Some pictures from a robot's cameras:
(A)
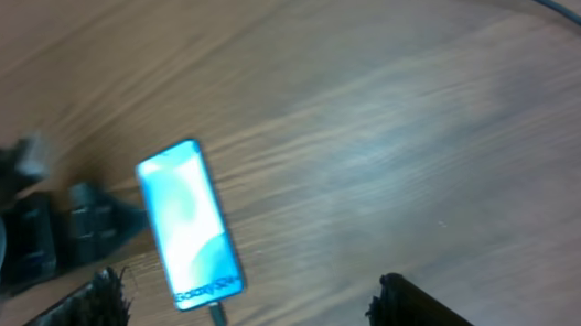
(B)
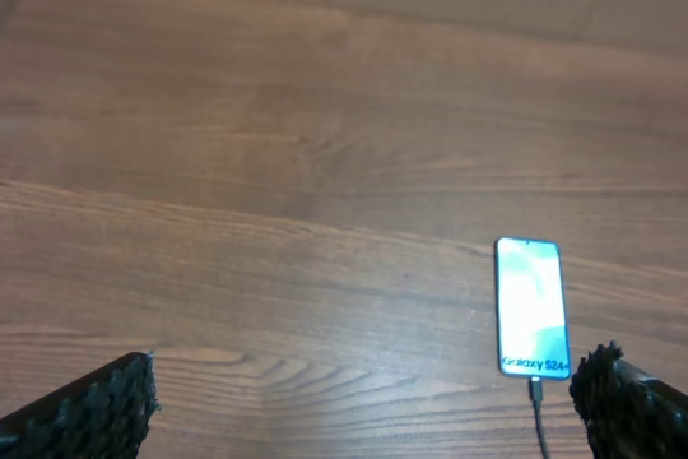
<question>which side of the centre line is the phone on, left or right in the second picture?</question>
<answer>right</answer>
